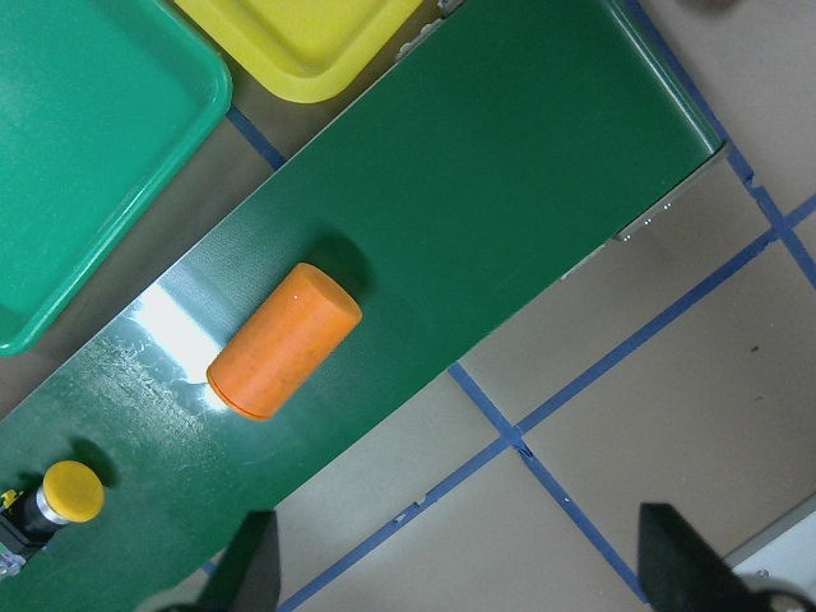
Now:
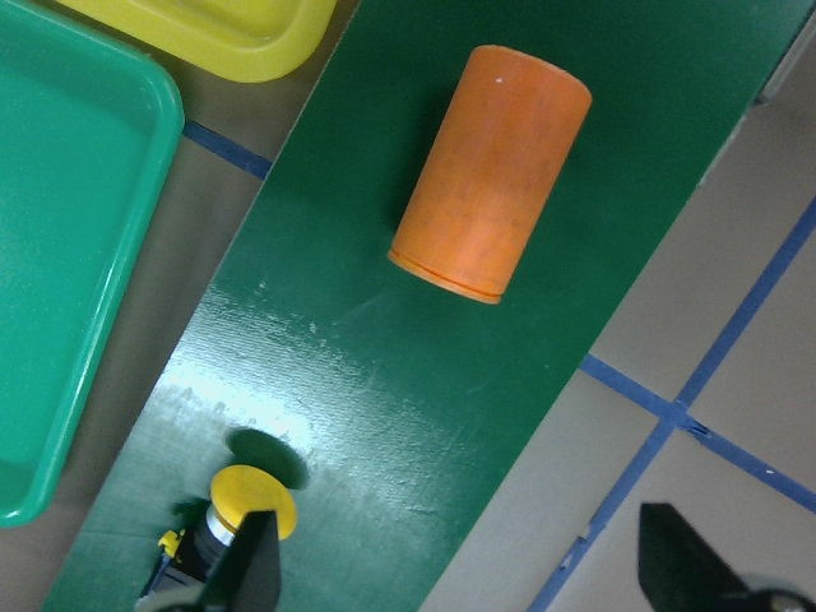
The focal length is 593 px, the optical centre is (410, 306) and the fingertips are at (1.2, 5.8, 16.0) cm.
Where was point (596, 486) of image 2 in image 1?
[438, 469]
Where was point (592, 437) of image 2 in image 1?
[447, 433]
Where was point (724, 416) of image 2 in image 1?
[548, 447]
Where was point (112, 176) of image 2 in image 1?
[163, 126]
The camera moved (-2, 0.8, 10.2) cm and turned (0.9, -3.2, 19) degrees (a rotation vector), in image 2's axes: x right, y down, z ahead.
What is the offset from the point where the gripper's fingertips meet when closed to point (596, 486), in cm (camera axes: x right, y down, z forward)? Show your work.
In image 1: (438, 469)
Lens distortion: small
With the camera's turn undone = (438, 469) rotated by (-0.9, 3.2, -19) degrees = (525, 456)
Parallax in x = 525 - 596 = -71 px
Pixels from centre = 525 - 410 = 115 px
Depth = (focal length * move right - pixels from centre * move ahead) / parallax = (593 * (-2) - 115 * 10.2) / (-71) = (-1186 - 1173) / (-71) = -2359 / (-71) = 33.2 cm
Right of the camera = (x - centre x) * depth / focal length = (596 - 410) * 33.2 / 593 = 10.4 cm
Down from the camera = (y - centre y) * depth / focal length = (486 - 306) * 33.2 / 593 = 10.1 cm
From the fingertips = (right, down, depth) - fingertips = (10.4, 10.1, 33.2) - (1.2, 5.8, 16.0) = (9.2, 4.3, 17.2) cm
Would closing now pinch that exact spot? no
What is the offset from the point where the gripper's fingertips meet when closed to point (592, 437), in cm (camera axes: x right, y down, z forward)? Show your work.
In image 1: (447, 433)
Lens distortion: small
With the camera's turn undone = (447, 433) rotated by (-0.9, 3.2, -19) degrees = (521, 419)
Parallax in x = 521 - 592 = -71 px
Pixels from centre = 521 - 410 = 111 px
Depth = (focal length * move right - pixels from centre * move ahead) / parallax = (593 * (-2) - 111 * 10.2) / (-71) = (-1186 - 1132.2) / (-71) = -2318.2 / (-71) = 32.7 cm
Right of the camera = (x - centre x) * depth / focal length = (592 - 410) * 32.7 / 593 = 10.0 cm
Down from the camera = (y - centre y) * depth / focal length = (437 - 306) * 32.7 / 593 = 7.2 cm
From the fingertips = (right, down, depth) - fingertips = (10.0, 7.2, 32.7) - (1.2, 5.8, 16.0) = (8.8, 1.4, 16.7) cm
Would closing now pinch that exact spot? no
